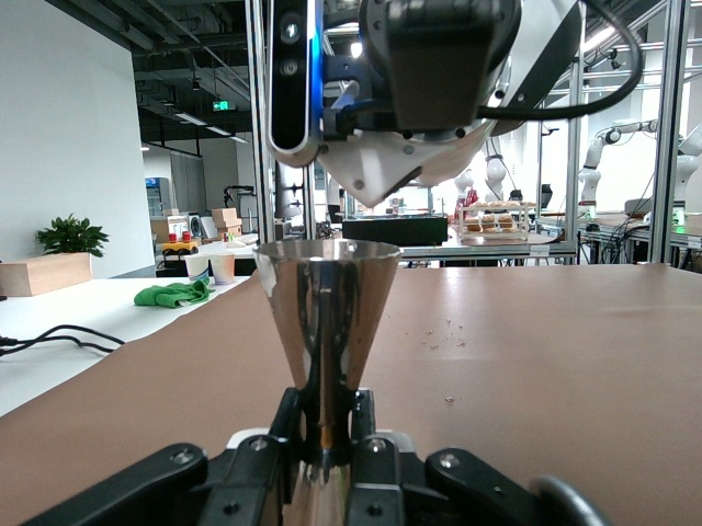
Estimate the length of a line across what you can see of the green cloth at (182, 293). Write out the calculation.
Real size ≈ 16.9 cm
Endpoints: (134, 299), (209, 291)
Size in the image = sqrt((209 - 134)^2 + (299 - 291)^2) = 75 px
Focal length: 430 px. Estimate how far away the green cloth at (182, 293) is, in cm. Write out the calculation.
Distance = focal length * real size / size in the image = 430 * 16.9 / 75 = 96.9 cm
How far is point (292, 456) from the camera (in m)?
0.13
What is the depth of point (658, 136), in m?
1.18
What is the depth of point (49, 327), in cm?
83.4
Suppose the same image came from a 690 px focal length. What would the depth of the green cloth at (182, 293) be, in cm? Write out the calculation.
Distance = focal length * real size / size in the image = 690 * 16.9 / 75 = 155.5 cm
